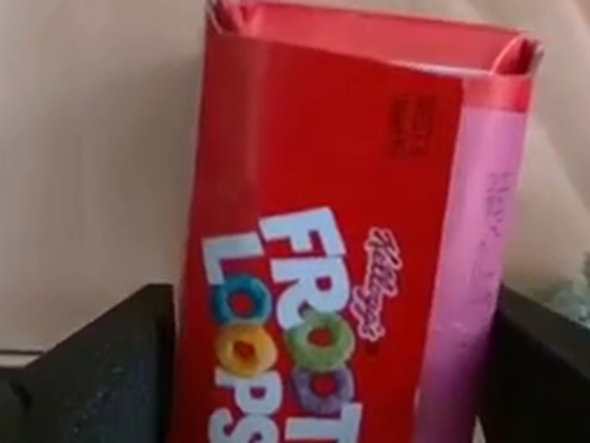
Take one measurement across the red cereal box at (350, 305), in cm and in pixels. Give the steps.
Physical size ≈ 3.6 cm
Edges: (183, 287), (489, 320)
Size in pixels = sqrt((489 - 183)^2 + (320 - 287)^2) = 308 px
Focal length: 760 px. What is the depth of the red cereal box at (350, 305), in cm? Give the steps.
Depth = focal length * physical size / size in pixels = 760 * 3.6 / 308 = 8.9 cm
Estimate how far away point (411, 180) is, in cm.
8.3
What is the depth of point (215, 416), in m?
0.088
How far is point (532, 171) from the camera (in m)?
0.366
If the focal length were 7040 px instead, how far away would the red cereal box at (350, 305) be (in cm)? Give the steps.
Depth = focal length * physical size / size in pixels = 7040 * 3.6 / 308 = 82.3 cm
